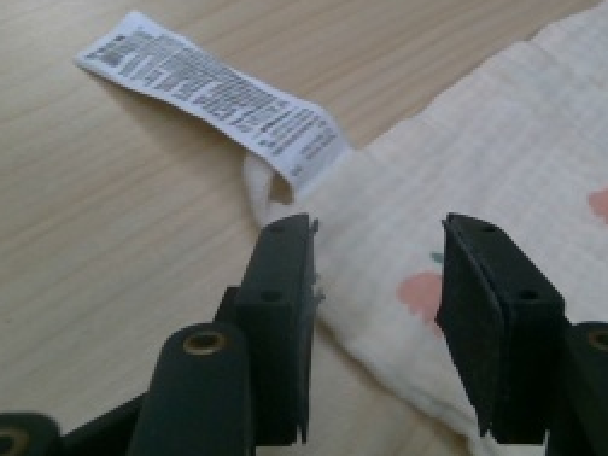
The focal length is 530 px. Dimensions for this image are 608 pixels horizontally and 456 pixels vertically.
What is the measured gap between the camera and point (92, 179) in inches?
5.87

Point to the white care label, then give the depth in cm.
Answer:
[211, 100], 16.6 cm

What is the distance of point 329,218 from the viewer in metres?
0.154

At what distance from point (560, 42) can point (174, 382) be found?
21.8cm

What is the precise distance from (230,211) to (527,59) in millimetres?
138

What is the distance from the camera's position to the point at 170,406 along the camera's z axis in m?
0.061

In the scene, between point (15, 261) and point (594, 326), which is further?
point (15, 261)

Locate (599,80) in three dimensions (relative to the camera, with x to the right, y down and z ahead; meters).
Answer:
(0.120, -0.059, 0.205)

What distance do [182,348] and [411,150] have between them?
12.1 centimetres

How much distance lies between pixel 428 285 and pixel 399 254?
0.48 inches

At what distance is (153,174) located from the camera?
0.153 m

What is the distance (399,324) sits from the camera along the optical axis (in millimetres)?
140

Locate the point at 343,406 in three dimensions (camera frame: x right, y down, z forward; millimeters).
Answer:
(10, 43, 127)

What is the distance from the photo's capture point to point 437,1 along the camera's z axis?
0.709 feet

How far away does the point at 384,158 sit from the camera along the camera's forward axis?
0.168m

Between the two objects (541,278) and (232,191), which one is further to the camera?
(232,191)

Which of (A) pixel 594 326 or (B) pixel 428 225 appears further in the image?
(B) pixel 428 225

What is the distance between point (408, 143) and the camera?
17.3 cm
